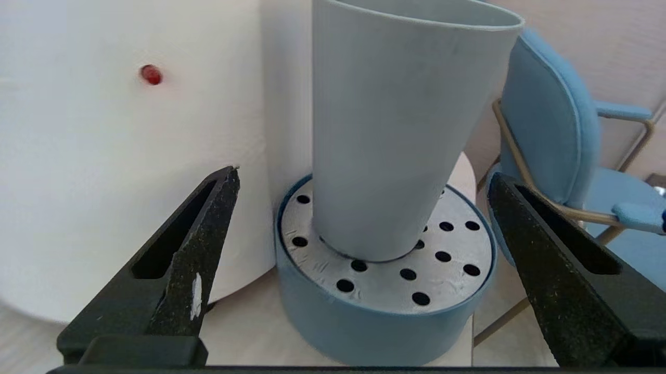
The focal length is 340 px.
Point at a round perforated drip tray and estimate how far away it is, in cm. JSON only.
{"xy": [385, 322], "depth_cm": 15.1}
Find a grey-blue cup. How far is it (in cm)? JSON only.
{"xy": [395, 130], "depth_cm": 12.2}
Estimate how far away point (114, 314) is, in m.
0.068
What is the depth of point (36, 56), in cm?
9.9
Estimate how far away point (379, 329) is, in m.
0.154
